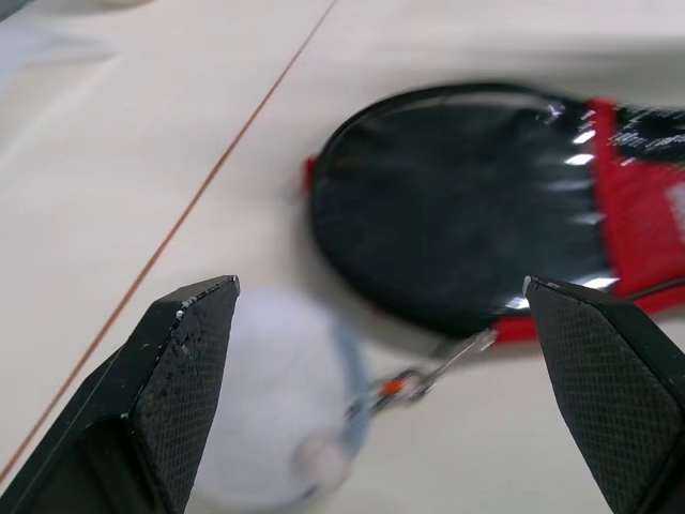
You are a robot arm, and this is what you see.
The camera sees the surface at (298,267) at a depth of 228 millimeters.
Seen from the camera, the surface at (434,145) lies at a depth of 260 millimeters.
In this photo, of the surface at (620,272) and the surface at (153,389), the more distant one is the surface at (620,272).
